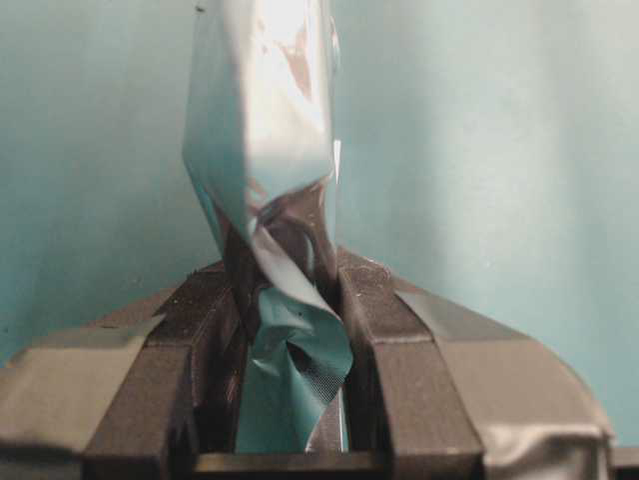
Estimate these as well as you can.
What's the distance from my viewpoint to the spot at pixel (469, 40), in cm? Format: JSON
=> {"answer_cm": 20.3}
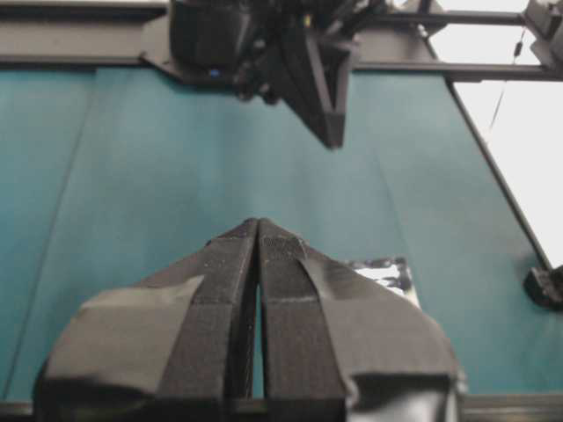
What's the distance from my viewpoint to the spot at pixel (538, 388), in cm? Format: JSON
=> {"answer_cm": 42.9}
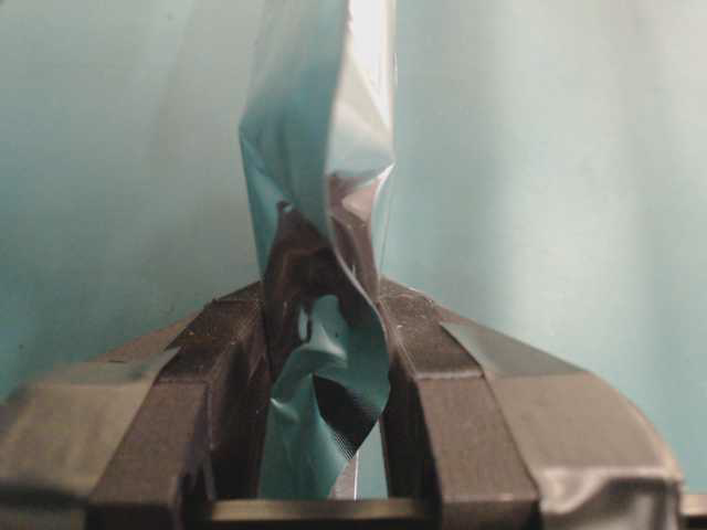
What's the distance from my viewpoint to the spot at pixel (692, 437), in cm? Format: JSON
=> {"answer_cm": 18.2}
